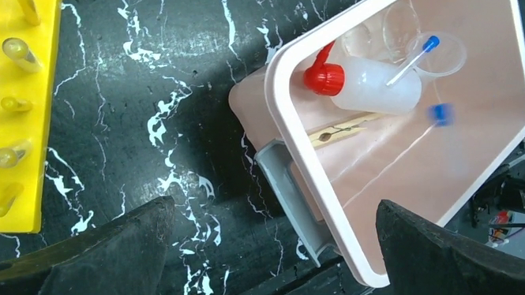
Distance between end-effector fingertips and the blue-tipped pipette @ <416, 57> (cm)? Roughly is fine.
Close to 31 cm.
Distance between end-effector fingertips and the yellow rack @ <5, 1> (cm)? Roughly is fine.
Close to 25 cm.
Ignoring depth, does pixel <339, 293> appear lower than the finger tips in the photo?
Yes.
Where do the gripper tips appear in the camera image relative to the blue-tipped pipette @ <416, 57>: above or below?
The gripper tips appear below the blue-tipped pipette @ <416, 57> in the camera image.
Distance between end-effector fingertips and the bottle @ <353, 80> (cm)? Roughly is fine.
Close to 25 cm.
